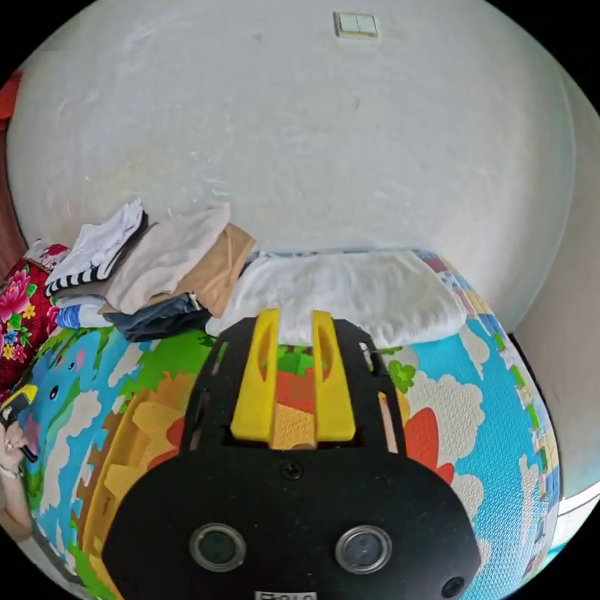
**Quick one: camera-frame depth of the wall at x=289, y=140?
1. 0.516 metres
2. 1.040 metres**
1.

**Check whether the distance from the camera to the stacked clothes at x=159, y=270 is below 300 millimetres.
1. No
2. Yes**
1.

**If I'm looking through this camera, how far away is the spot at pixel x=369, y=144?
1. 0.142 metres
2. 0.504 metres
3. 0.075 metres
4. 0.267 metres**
2.

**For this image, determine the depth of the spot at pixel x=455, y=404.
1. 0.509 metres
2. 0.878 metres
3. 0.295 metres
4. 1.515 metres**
3.

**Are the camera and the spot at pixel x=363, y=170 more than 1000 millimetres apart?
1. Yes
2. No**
2.

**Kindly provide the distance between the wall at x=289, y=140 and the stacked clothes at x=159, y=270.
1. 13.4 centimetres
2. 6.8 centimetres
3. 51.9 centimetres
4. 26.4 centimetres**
3.

